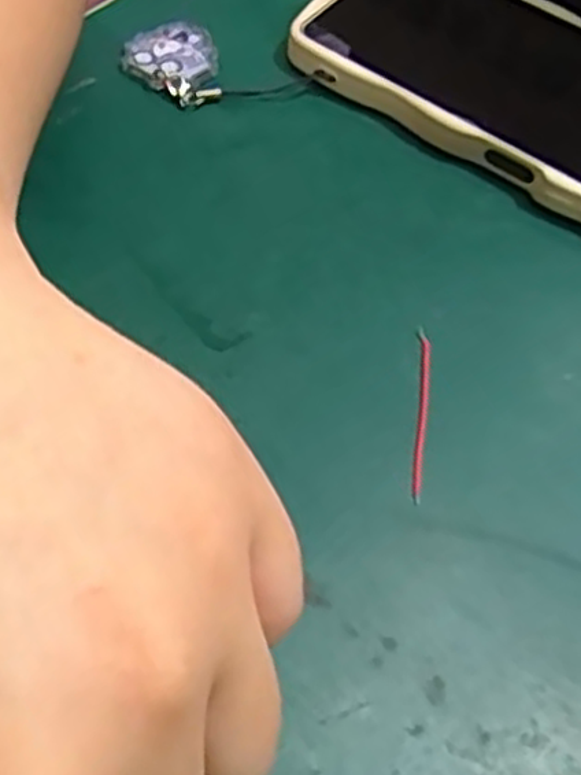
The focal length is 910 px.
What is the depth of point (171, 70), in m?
0.30
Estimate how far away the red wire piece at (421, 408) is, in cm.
23.5
